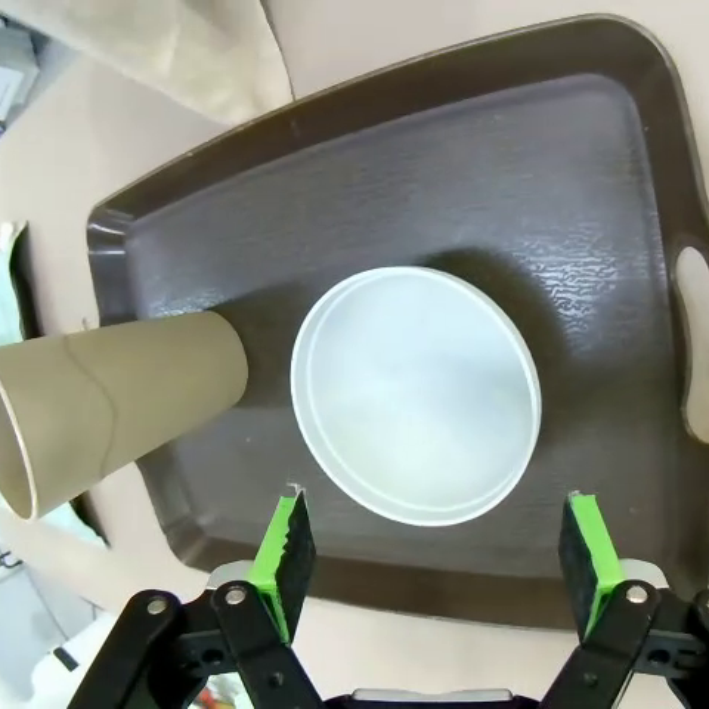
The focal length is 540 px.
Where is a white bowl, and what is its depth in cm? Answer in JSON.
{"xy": [415, 383], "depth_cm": 26.9}
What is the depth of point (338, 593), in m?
0.361
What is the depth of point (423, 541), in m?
0.329
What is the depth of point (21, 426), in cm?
19.1
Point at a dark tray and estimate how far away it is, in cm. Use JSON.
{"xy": [520, 161], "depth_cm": 23.5}
